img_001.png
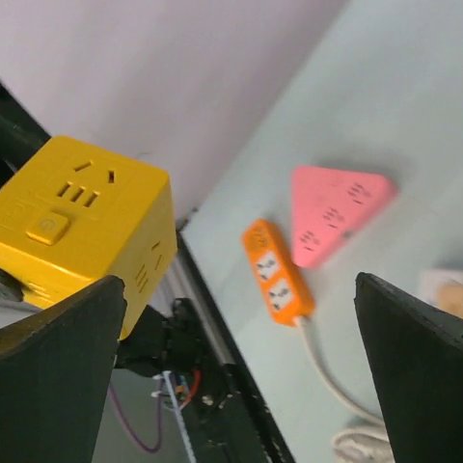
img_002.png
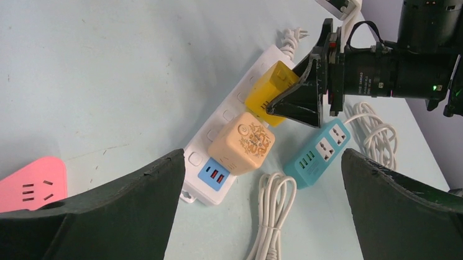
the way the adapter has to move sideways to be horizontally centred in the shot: left.
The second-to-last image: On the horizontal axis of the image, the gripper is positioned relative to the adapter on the right.
